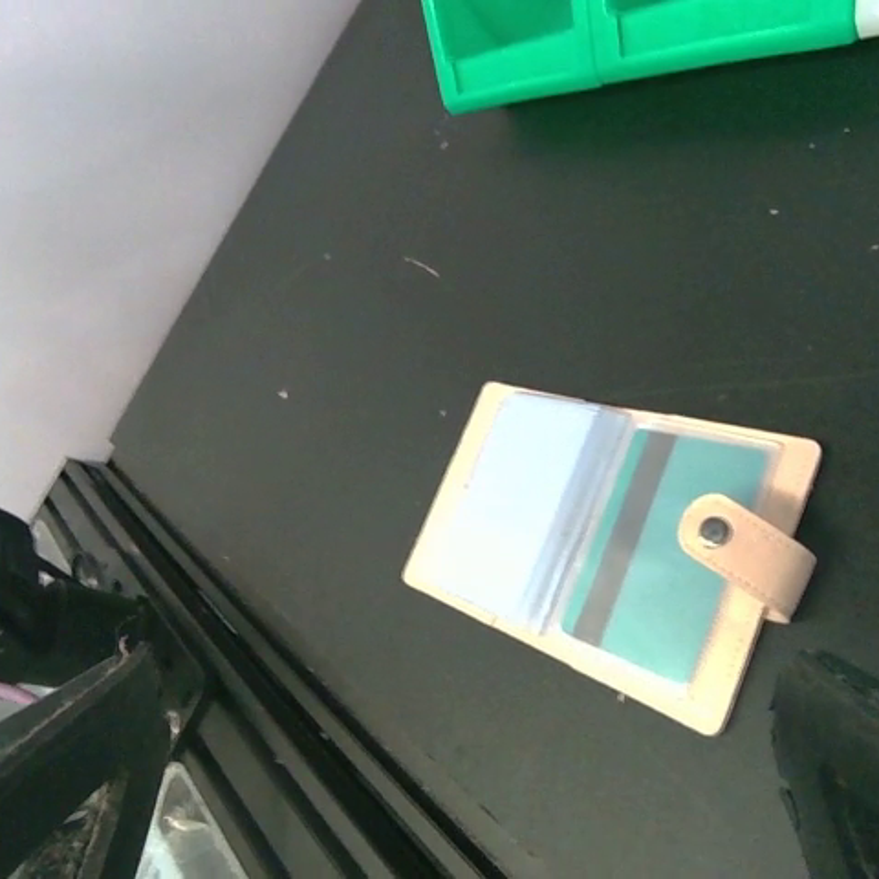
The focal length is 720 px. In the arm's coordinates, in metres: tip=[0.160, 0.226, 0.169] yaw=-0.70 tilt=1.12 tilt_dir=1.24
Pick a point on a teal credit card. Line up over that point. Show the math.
Teal credit card: pixel (654, 601)
Going straight down, the gripper lands at: (810, 788)
Offset right in the image ≈ -0.037 m
Offset up in the image ≈ 0.062 m
Image right, in the arm's axes = (cos(yaw), sin(yaw)) = (cos(-0.70), sin(-0.70)) = (0.765, -0.644)
Image up, in the arm's axes = (-sin(yaw), cos(yaw)) = (0.644, 0.765)
Move = offset right × image right + offset up × image up = -0.037 × (0.765, -0.644) + 0.062 × (0.644, 0.765) = (0.012, 0.071) m
Goal = tip + move = (0.160, 0.226) + (0.012, 0.071) = (0.172, 0.297) m
Length of the move = √(0.012² + 0.071²) = 0.072 m
Lined up to begin with (within 0.02 m)? 0.072 ≥ 0.02, so no
